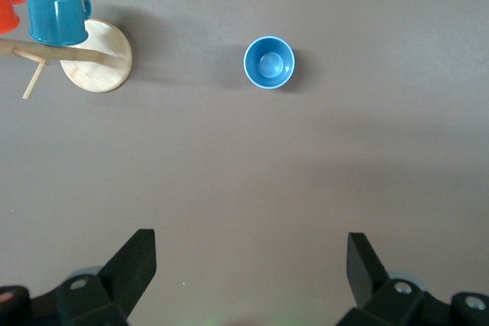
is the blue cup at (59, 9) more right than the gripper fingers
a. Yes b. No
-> b.
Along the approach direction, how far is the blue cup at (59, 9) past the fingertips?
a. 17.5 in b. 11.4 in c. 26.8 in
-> b.
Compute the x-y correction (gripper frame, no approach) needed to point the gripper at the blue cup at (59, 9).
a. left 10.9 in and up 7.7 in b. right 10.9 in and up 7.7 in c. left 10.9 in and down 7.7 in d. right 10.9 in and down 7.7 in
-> a.
